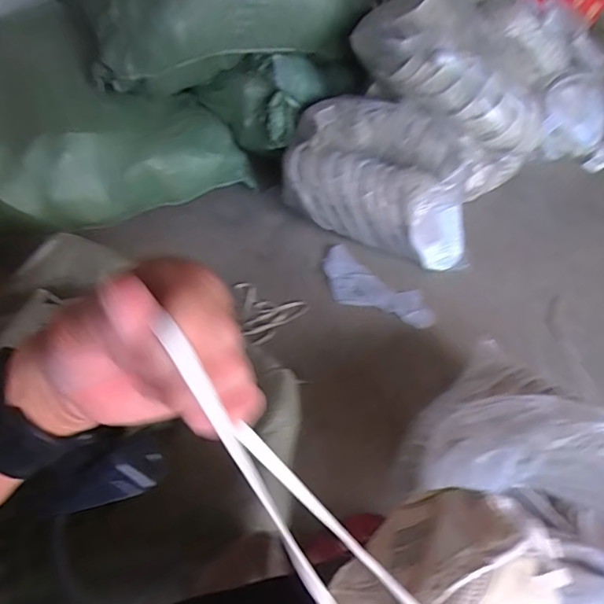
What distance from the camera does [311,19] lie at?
121.2cm

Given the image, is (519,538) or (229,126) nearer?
(519,538)

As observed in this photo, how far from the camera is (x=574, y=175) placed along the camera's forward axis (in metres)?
1.442

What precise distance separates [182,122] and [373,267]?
0.669m

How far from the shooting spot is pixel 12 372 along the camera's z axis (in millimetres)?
233

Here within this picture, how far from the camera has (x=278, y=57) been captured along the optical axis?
125.1 centimetres

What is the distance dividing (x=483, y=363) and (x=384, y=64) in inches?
28.72

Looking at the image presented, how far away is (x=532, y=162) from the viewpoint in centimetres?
147.6

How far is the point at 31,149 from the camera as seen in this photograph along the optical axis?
1.100 m

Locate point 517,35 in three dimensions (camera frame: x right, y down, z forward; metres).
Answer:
(0.555, -0.684, 1.217)

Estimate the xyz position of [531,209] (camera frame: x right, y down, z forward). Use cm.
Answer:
(63.5, -25.6, 131.3)

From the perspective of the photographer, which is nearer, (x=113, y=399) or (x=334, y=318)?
(x=113, y=399)

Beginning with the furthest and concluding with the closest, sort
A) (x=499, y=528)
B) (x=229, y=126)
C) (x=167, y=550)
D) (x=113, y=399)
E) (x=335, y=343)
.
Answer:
(x=229, y=126) → (x=335, y=343) → (x=167, y=550) → (x=499, y=528) → (x=113, y=399)

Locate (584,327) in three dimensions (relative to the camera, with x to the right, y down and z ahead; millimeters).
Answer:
(629, 57, 1053)

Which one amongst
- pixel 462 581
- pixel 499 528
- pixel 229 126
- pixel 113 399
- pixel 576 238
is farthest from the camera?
pixel 229 126

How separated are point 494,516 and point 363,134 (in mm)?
934

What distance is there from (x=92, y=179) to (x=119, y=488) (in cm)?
107.4

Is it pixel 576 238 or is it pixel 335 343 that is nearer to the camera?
pixel 335 343

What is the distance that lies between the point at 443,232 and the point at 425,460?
2.008ft

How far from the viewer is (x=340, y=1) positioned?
124.8 centimetres

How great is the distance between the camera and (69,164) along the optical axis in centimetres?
111.2

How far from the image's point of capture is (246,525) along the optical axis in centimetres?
65.1

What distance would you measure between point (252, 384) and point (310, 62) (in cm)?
124.2
